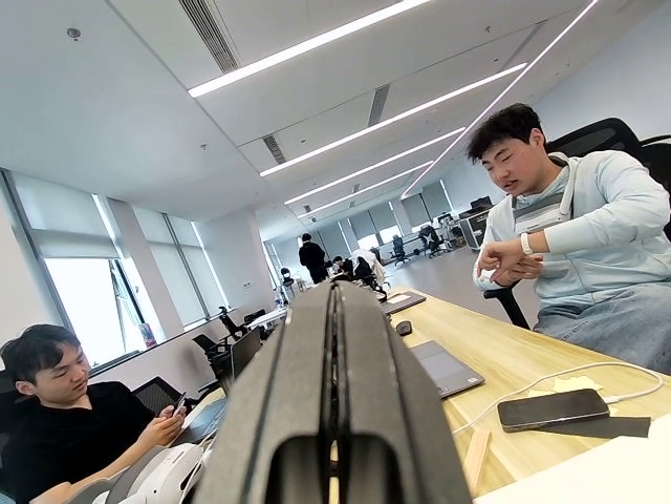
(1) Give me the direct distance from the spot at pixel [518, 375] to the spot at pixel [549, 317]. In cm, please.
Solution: 52.2 cm
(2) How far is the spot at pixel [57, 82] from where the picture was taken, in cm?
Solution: 192.8 cm
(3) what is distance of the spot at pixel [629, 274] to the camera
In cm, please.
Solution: 89.2 cm
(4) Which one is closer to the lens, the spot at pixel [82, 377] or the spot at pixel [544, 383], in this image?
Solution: the spot at pixel [544, 383]
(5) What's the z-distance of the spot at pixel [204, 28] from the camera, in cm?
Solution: 199.9 cm
